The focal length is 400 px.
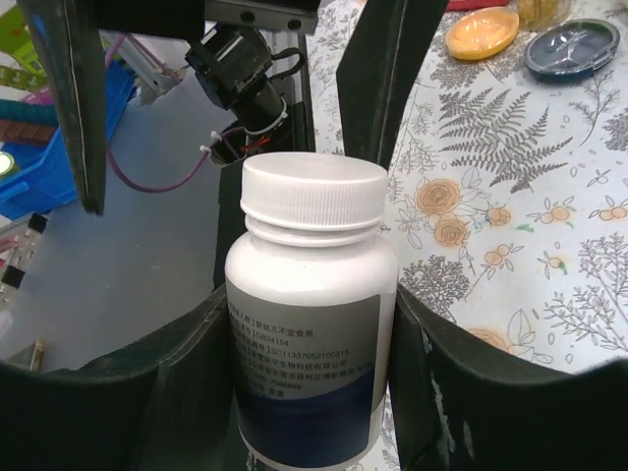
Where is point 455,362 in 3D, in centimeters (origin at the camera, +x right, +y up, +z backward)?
(2.6, -2.3, -7.3)

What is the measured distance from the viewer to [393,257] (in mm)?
110

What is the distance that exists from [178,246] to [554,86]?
43.8cm

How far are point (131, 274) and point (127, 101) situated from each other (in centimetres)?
48.8

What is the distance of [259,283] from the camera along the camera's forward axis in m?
0.100

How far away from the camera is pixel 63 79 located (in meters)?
0.106

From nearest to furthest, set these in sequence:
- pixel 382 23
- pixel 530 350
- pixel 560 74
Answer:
1. pixel 382 23
2. pixel 530 350
3. pixel 560 74

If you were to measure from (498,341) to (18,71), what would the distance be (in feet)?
3.484

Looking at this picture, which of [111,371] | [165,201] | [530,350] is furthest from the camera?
[165,201]

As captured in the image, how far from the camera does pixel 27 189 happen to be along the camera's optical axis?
670 millimetres

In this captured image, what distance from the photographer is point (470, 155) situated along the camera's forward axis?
369 millimetres

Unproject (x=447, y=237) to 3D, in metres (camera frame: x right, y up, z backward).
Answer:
(0.112, -0.002, -0.335)

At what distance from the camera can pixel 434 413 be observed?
8.2cm

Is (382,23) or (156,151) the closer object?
(382,23)

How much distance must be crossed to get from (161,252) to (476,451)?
1.607ft

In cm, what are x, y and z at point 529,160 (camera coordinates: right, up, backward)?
(18.5, 6.5, -33.9)

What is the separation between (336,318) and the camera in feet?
0.324

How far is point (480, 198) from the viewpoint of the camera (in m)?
0.341

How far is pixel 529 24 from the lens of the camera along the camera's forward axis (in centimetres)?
41.5

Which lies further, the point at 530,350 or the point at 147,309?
the point at 147,309

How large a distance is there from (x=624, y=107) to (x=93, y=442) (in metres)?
0.418

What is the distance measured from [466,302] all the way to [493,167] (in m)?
0.130

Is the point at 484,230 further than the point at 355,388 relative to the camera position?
Yes
